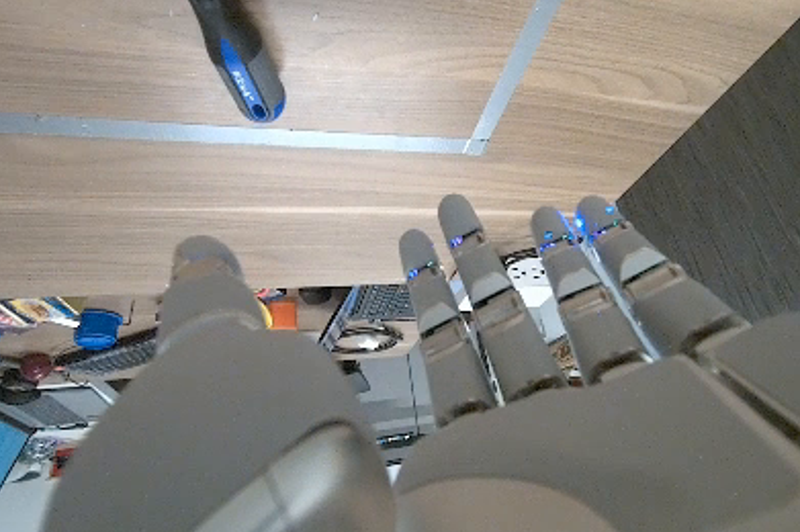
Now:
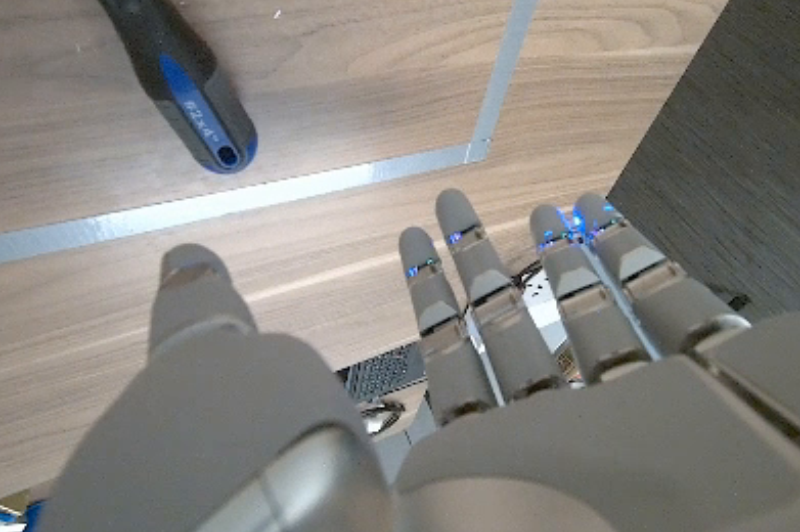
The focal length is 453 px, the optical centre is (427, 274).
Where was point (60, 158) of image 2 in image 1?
[148, 79]
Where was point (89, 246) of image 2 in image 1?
[158, 142]
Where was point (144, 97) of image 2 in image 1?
[208, 56]
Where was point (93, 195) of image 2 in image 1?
[166, 108]
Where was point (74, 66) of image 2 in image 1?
[167, 23]
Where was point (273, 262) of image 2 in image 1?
[292, 188]
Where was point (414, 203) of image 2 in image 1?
[414, 173]
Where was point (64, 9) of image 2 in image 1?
out of view
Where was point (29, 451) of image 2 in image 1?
[94, 269]
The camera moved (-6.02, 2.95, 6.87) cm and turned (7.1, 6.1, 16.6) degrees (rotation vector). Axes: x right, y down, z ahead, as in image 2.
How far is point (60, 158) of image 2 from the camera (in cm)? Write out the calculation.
Match in image 1: (148, 79)
Lens distortion: small, but non-square pixels can throw off triangulation
Estimated depth ≈ 20.7 cm
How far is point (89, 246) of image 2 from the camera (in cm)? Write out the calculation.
Match in image 1: (158, 142)
Lens distortion: small, but non-square pixels can throw off triangulation
Estimated depth ≈ 24.2 cm
